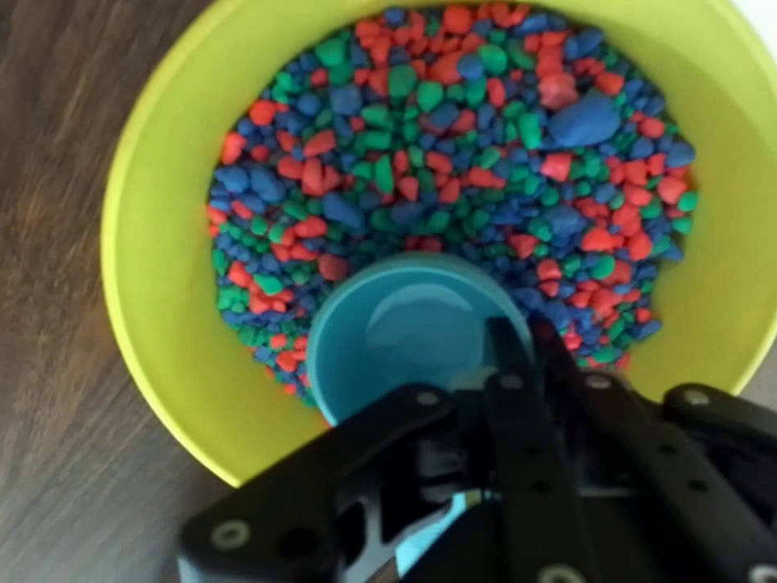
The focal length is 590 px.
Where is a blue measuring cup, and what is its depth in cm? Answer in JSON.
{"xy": [396, 339], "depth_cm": 17.6}
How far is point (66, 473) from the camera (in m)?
0.258
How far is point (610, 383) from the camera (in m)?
0.127
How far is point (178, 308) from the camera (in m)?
0.165
